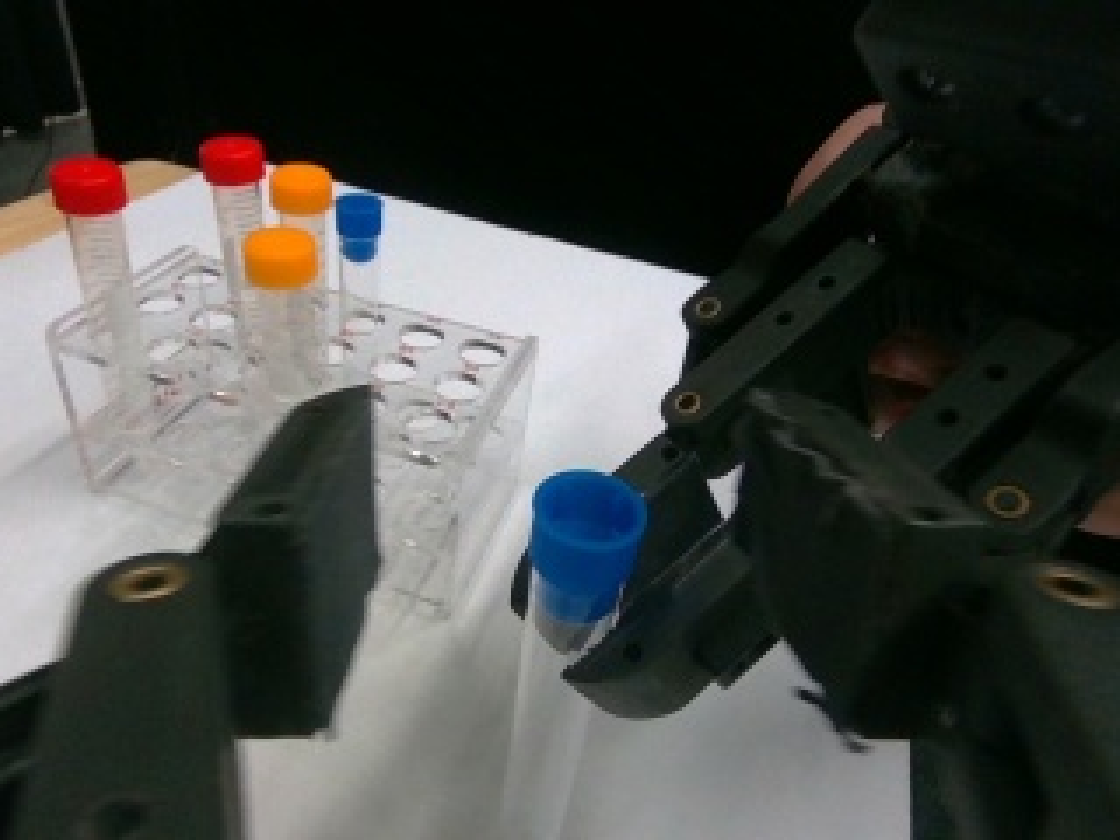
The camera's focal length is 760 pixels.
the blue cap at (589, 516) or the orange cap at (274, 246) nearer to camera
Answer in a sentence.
Comparing the blue cap at (589, 516) with the orange cap at (274, 246), the nearer to the camera is the blue cap.
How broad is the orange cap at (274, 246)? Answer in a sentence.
The span of the orange cap at (274, 246) from edge to edge is 0.019 metres.
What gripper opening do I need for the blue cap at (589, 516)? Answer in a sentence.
The blue cap at (589, 516) is roughly 0.014 metres across.
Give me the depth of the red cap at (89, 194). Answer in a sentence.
Relative to the camera, the red cap at (89, 194) sits at a depth of 0.227 metres.
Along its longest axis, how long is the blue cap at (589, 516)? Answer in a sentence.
Physically, the blue cap at (589, 516) is about 0.022 metres in length.
